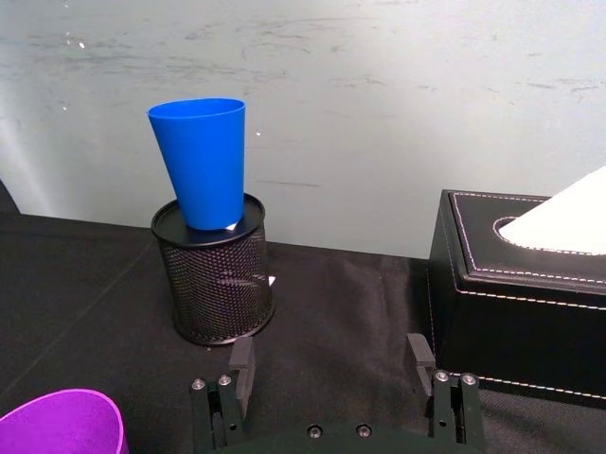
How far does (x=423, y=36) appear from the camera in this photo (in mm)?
514

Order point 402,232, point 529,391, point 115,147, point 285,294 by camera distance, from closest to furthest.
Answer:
point 529,391, point 285,294, point 402,232, point 115,147

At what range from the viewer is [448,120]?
561 mm

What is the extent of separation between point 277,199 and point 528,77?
1.437 feet

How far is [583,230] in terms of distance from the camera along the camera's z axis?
0.24 m

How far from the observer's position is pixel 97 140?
29.42 inches

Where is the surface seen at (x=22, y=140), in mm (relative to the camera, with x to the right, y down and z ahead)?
(-606, -189, 799)

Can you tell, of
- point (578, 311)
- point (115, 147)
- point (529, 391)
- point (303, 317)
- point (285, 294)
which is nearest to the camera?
point (578, 311)

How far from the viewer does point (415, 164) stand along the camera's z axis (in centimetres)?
60.8

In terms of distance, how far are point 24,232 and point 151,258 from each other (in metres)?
0.19

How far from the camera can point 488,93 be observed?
0.53m

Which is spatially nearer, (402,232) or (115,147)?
(402,232)

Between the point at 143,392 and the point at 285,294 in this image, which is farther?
the point at 285,294

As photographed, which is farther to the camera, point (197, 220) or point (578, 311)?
point (197, 220)

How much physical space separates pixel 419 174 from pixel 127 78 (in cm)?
54.0

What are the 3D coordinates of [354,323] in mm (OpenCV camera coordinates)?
(44, 80, 313)

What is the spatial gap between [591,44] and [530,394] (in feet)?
1.52

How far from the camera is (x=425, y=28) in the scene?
0.51 meters

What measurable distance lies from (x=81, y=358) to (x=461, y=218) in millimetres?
310

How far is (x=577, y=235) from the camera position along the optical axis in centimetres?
23.7

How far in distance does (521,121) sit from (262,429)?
537 mm

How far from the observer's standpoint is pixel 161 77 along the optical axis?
643 millimetres

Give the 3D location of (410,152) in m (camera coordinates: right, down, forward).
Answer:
(0.174, -0.121, 0.601)
